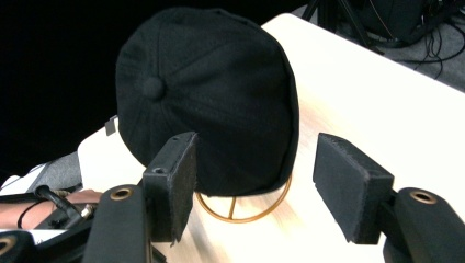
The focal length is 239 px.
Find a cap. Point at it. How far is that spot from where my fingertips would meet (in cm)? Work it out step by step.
Where the fingertips would meet: pixel (251, 145), depth ≈ 11.2 cm
Cap: pixel (209, 103), depth ≈ 17.0 cm
Ahead = object depth - fingertip depth = 17.0 - 11.2 = 5.8 cm
Right of the fingertips ≈ -2.5 cm
Down from the fingertips ≈ -2.6 cm
Distance = √(ahead² + right² + down²) = √(5.8² + (-2.5)² + (-2.6)²) = 6.8 cm
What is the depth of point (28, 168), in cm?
124.1
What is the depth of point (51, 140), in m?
1.191
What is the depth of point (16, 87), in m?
0.965
